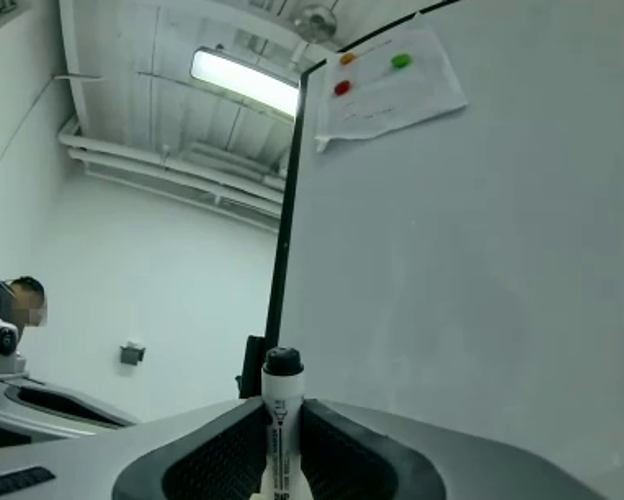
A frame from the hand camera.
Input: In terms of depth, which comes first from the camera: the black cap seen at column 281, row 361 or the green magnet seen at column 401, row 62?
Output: black cap
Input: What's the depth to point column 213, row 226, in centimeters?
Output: 240.6
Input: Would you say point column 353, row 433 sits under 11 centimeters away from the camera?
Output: yes
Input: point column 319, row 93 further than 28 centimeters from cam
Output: yes
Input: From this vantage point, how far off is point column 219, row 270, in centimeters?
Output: 228.7
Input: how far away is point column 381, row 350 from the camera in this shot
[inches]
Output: 7.4
